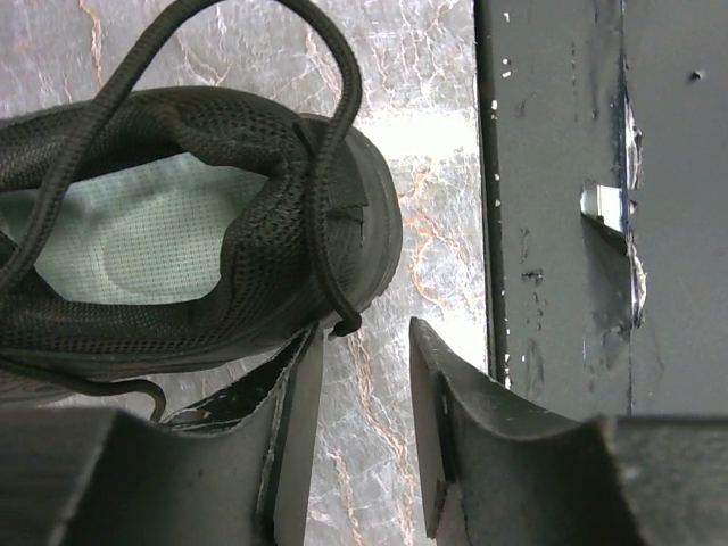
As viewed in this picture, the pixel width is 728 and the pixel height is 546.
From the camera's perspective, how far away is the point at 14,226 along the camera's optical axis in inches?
4.65

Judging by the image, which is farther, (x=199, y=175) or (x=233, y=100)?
(x=199, y=175)

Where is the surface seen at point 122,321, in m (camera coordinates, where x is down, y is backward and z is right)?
(0.012, -0.111, -0.062)

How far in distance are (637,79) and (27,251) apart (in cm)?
23.8

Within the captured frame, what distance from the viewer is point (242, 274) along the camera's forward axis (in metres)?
0.092

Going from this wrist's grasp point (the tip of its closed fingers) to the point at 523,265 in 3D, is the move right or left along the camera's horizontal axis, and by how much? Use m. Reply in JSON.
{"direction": "right", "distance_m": 0.073}

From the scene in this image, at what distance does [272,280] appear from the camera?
9.7cm

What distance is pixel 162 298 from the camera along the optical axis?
6.03 inches

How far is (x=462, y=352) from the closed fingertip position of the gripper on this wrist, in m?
0.079

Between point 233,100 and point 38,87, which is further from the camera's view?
point 38,87

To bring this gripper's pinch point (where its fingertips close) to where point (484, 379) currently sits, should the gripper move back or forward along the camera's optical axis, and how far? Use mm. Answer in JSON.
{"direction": "back", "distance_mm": 53}

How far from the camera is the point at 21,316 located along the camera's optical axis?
104 mm

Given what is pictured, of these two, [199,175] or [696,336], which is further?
[696,336]

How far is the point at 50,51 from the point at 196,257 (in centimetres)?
12.6

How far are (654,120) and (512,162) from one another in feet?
0.224

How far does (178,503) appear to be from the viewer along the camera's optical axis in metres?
0.047

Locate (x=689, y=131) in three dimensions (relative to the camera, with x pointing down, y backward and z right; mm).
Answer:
(-66, -204, 147)

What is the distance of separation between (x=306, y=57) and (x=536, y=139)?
0.110 meters

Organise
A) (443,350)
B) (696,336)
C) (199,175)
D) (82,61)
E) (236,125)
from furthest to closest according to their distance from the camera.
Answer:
(696,336) > (82,61) > (199,175) > (443,350) > (236,125)

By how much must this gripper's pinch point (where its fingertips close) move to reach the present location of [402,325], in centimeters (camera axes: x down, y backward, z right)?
(0.5, -6.0, 1.6)

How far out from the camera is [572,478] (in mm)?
39

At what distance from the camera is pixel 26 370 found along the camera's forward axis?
115mm

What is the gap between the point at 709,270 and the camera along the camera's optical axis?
210 millimetres

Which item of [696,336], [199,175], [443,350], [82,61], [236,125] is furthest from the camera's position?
[696,336]

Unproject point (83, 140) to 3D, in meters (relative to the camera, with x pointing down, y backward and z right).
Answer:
(-0.028, -0.091, -0.059)

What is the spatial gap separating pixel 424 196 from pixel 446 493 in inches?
5.71

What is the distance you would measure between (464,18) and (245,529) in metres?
0.211
